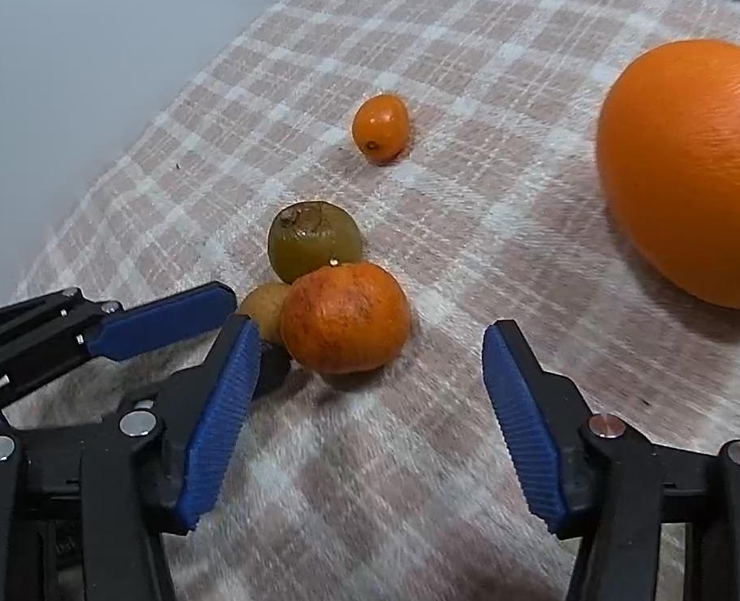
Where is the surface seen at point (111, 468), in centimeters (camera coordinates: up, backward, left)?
(-2.8, -6.7, 3.9)

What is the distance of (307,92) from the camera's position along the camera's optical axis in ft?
0.800

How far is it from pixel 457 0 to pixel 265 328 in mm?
200

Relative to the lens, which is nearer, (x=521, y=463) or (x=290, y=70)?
(x=521, y=463)

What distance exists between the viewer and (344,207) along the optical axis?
197 millimetres

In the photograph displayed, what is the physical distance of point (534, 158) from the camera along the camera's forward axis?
0.553 ft

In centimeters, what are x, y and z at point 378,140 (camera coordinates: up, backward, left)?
(6.3, -18.9, -0.3)

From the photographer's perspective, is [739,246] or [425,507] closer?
[739,246]

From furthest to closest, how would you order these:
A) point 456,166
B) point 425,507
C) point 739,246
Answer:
point 456,166 > point 425,507 > point 739,246

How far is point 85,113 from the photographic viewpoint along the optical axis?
278 millimetres

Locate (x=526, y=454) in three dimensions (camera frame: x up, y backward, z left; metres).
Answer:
(-0.030, -0.087, -0.029)

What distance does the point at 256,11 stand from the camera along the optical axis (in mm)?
319

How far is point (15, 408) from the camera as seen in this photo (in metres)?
0.227

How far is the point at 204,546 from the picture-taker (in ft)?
0.499

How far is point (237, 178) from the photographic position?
9.17 inches

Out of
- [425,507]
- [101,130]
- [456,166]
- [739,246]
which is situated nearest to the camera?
[739,246]

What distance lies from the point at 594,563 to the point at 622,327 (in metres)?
0.093

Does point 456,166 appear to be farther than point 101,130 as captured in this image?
No

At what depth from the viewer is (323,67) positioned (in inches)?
9.85

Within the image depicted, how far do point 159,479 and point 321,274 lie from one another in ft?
0.278

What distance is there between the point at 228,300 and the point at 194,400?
99mm

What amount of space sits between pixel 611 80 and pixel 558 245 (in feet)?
0.254

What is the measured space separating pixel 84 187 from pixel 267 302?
0.755ft
